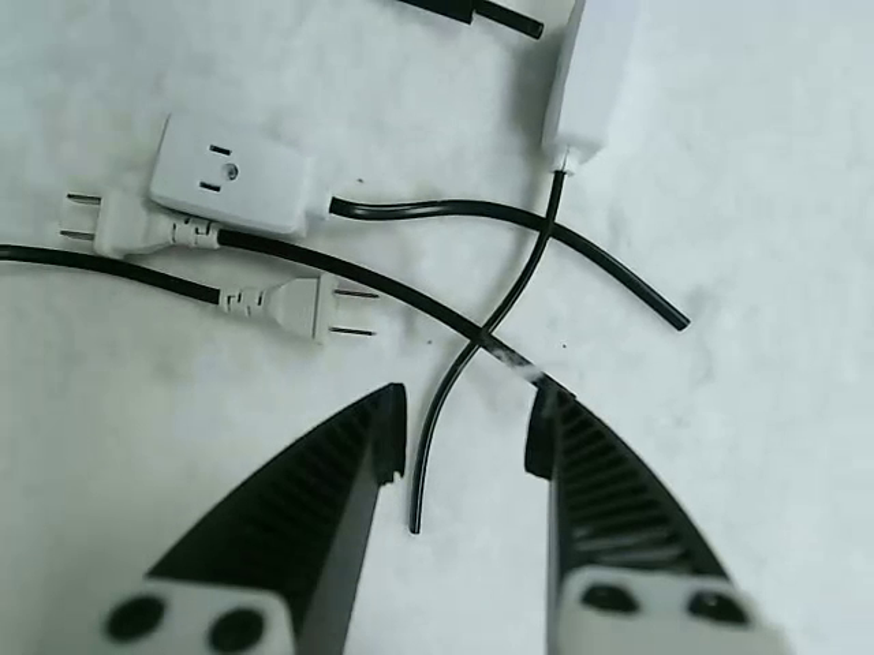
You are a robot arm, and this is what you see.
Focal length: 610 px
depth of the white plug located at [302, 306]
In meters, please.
Roughly 0.199m.
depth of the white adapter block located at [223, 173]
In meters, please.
Roughly 0.192m.
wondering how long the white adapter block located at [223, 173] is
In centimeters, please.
Estimated 4.8cm.
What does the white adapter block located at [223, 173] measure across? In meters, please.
Looks like 0.029m.
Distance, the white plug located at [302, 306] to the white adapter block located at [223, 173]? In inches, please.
Straight line: 1.9in.
